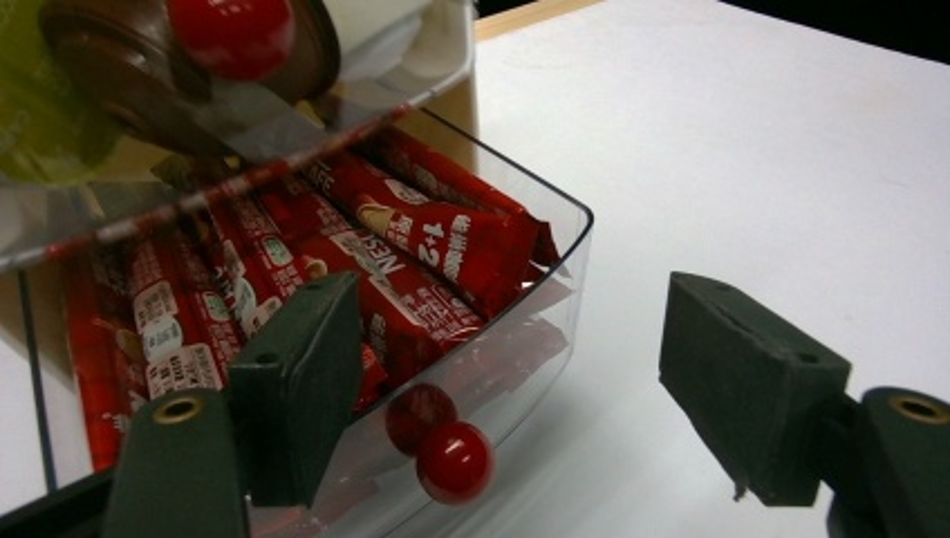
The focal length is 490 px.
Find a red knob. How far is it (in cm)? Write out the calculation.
Position in the image: (231, 32)
Endpoints: (180, 40), (292, 40)
Size in pixels = 292 - 180 = 112 px
Real size: about 1.6 cm
Distance from the camera = focal length * real size / size in pixels = 490 * 1.6 / 112 = 7.0 cm
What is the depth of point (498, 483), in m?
0.158
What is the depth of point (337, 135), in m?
0.110
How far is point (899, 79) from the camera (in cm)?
32.7
